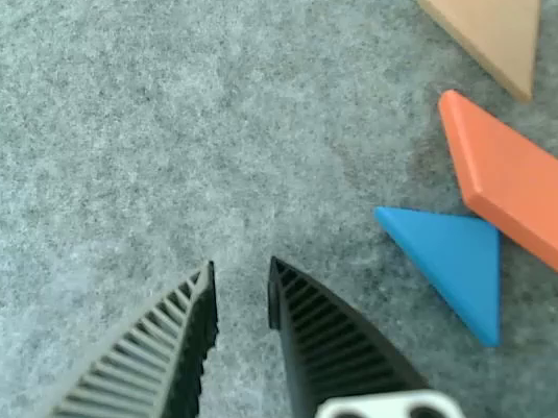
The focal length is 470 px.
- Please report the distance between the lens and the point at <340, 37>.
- 13.9 centimeters
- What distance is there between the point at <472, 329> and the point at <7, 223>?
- 13.3 centimeters
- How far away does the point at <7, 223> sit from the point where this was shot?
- 13.8 centimeters
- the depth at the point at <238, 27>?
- 14.2 centimeters
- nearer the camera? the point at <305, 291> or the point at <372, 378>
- the point at <372, 378>
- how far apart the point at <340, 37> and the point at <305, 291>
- 7.7 centimeters
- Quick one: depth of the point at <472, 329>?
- 12.3 centimeters
